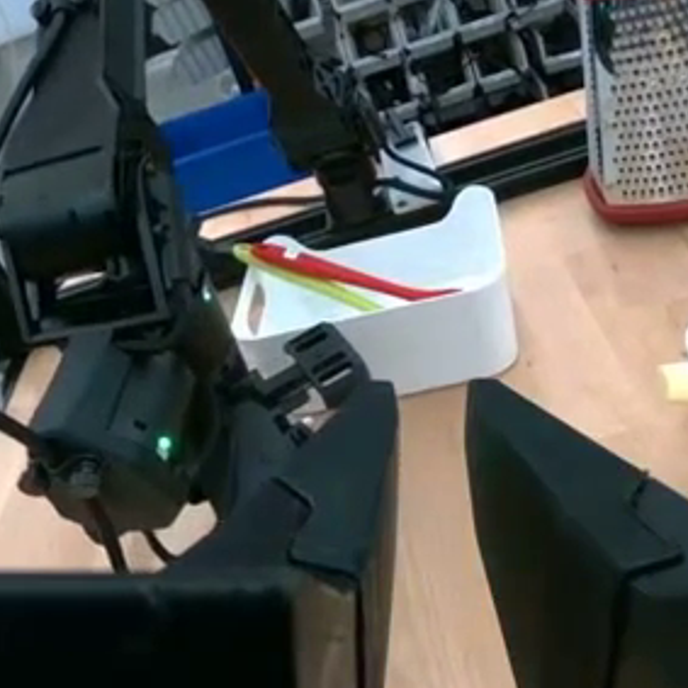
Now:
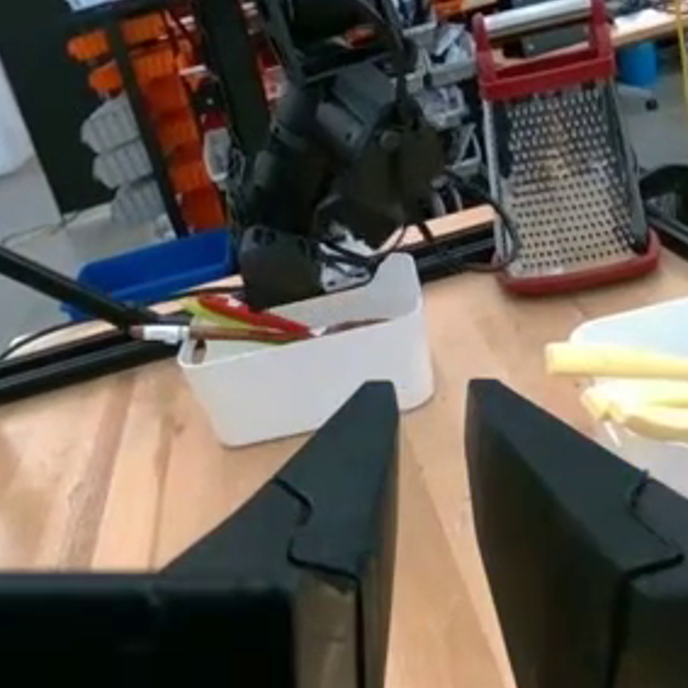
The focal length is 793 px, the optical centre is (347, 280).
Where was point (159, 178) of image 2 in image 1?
[219, 32]
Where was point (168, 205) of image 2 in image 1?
[232, 60]
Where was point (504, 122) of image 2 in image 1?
[604, 23]
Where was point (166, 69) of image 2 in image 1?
out of view
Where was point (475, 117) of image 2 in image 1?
out of view
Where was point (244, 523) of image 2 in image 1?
on the gripper
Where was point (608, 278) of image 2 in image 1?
out of view
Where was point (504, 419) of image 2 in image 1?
on the gripper
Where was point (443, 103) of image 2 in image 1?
out of view
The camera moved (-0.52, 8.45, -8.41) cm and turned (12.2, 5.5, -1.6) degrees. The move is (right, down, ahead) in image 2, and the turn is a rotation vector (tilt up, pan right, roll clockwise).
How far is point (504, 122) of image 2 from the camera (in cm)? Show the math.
In image 1: (604, 23)
Lens distortion: small
With the camera's turn undone = (604, 23) rotated by (-12.2, -5.5, 1.6) degrees = (517, 210)
Shift in y = 210 − 122 = 88 px
Pixels from centre = 210 − 280 = -70 px
Depth = (focal length × move down − pixels from centre × move ahead) / shift = (793 × 8.45 − (-70) × (-8.41)) / 88 = (6700.85 − 588.7) / 88 = 6112.15 / 88 = 69.5 cm
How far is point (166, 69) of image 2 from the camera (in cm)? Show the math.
In image 1: out of view, so can't triangulate
Depth ≈ 265.9 cm
